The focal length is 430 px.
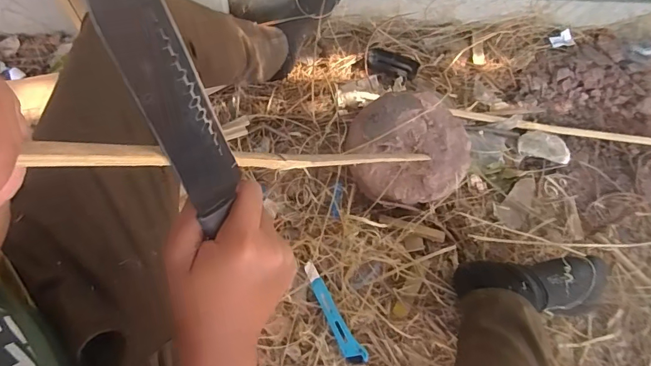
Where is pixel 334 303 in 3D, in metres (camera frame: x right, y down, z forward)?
(0.013, 0.196, 0.736)

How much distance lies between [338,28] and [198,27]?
421 mm

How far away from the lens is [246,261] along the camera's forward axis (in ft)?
0.932

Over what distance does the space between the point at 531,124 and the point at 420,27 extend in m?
0.319

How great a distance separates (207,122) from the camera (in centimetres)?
25.5

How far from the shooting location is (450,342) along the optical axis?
740 mm

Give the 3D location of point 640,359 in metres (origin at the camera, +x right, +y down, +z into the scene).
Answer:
(0.500, 0.278, 0.751)

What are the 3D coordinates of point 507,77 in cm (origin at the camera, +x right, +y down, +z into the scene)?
(39.7, -23.6, 95.6)

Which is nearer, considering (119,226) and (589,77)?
(119,226)

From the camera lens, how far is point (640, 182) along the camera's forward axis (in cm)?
88.0

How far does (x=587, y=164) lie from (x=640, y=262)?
0.640 ft

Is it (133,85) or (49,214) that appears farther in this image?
(49,214)

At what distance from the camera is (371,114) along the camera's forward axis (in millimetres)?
783

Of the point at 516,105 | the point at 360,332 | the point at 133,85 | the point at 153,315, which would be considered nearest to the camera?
the point at 133,85

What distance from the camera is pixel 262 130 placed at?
34.45 inches

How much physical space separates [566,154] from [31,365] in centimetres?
89.2

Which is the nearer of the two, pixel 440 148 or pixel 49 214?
pixel 49 214

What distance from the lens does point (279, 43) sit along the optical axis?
83.4 cm

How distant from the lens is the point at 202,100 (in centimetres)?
24.4

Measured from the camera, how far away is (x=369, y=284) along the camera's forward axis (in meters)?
0.761

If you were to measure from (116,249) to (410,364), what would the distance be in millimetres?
505

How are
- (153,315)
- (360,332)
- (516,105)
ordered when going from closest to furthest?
(153,315) < (360,332) < (516,105)

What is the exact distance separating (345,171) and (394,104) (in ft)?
0.535
